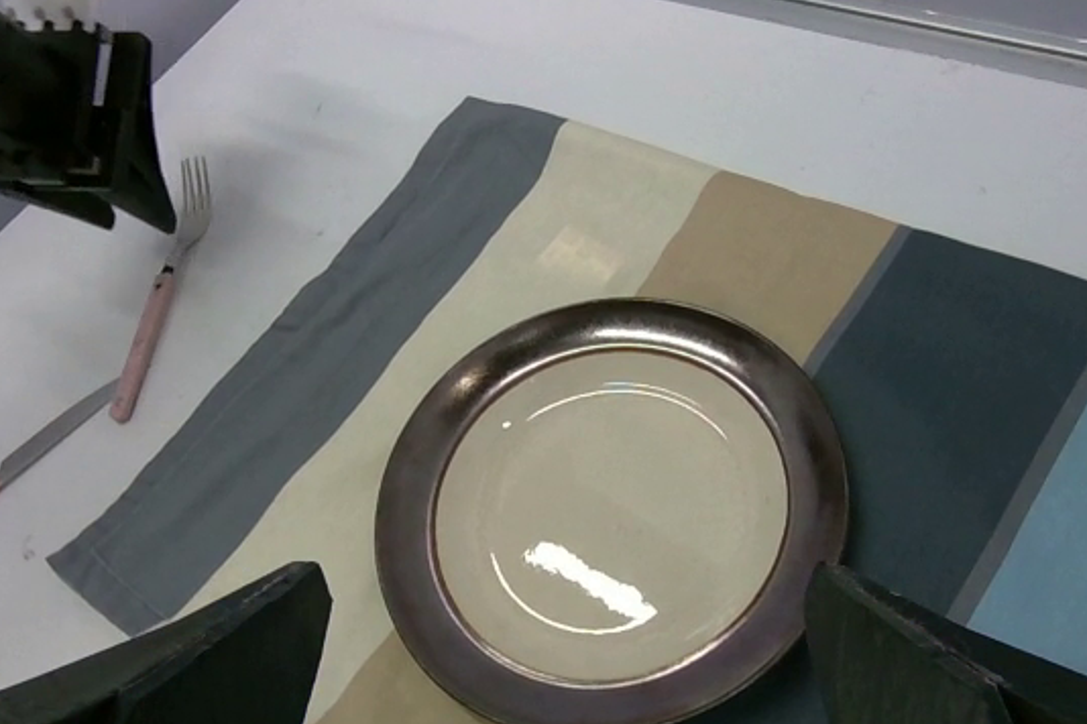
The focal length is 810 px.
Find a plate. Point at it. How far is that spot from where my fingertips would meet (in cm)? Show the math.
Where the fingertips would meet: pixel (560, 579), depth ≈ 14.9 cm
Plate: pixel (615, 495), depth ≈ 39.1 cm
Forward = object depth − fingertip depth = 39.1 − 14.9 = 24.2 cm
Right of the fingertips ≈ 2.7 cm
Down from the fingertips ≈ -0.7 cm
Total distance = √(forward² + right² + down²) = √(24.2² + 2.7² + (-0.7)²) = 24.4 cm
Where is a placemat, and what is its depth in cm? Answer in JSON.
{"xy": [1008, 397], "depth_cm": 37.1}
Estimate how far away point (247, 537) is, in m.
0.444
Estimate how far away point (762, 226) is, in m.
0.446
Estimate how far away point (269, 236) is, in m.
0.561
